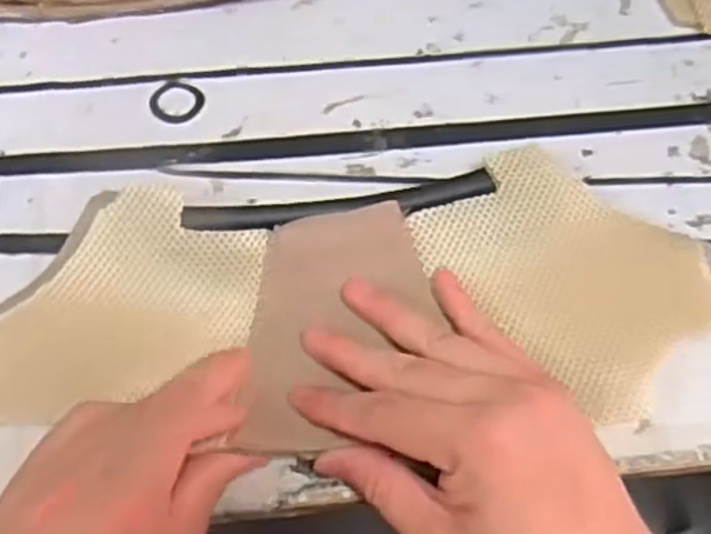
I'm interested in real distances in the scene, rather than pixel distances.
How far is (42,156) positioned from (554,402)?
29.5 centimetres

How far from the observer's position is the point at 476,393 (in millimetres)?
348

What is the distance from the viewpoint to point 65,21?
1.595ft

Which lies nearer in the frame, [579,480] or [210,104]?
[579,480]

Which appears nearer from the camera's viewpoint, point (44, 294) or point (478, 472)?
point (478, 472)

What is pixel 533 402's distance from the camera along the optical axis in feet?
1.124

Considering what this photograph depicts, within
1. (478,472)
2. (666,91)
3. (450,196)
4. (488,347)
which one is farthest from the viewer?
(666,91)

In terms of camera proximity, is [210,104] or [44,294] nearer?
[44,294]

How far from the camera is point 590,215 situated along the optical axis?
0.435 meters

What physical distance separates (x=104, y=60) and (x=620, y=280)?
313 mm

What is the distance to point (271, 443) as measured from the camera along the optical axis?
38.4 centimetres

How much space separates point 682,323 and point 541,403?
0.115 m

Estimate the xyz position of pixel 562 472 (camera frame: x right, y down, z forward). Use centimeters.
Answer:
(7.9, 7.7, 33.6)

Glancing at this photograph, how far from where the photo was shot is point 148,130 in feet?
1.522

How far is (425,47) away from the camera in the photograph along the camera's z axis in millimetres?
496

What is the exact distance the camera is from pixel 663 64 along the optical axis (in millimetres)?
492

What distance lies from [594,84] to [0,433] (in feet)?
1.184

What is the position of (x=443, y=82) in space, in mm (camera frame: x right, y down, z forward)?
(51, -107, 480)

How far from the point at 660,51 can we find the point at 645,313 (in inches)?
6.79

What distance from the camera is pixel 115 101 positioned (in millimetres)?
470

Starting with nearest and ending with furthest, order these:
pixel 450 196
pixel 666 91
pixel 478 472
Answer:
pixel 478 472
pixel 450 196
pixel 666 91

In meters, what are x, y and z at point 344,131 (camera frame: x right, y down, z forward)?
(-0.006, -0.076, 0.468)

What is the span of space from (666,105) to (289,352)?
259mm
